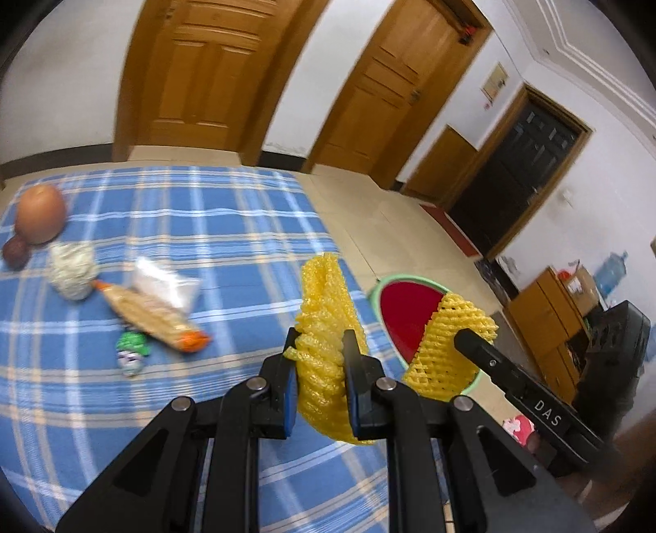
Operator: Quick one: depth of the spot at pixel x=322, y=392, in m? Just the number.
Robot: 0.09
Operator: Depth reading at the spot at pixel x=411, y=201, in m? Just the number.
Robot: 2.41
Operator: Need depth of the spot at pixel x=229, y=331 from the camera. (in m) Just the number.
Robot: 0.21
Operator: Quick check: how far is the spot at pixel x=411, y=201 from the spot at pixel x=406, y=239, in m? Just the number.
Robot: 0.85
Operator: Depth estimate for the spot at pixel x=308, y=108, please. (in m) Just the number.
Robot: 1.35
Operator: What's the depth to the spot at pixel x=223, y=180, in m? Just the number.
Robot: 0.35
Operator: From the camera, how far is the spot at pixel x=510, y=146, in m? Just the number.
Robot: 1.99
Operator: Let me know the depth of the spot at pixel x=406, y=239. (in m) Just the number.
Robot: 1.78
